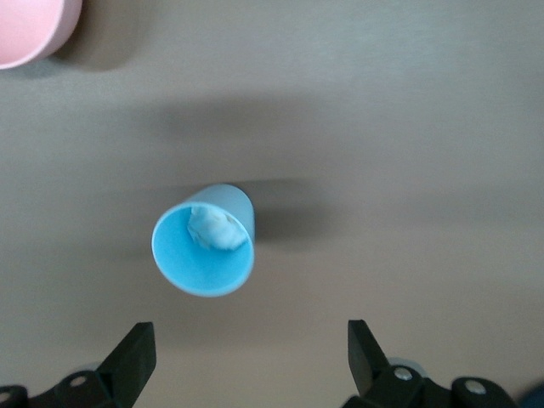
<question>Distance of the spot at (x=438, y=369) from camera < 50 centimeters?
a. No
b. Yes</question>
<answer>b</answer>
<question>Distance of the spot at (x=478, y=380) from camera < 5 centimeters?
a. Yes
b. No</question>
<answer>b</answer>
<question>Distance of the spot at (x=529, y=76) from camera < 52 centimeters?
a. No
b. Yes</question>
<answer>b</answer>
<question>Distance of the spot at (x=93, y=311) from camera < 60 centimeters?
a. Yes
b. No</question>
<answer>a</answer>
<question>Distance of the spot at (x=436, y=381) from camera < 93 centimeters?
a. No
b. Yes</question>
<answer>b</answer>
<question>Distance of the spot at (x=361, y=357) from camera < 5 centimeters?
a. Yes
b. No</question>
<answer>b</answer>
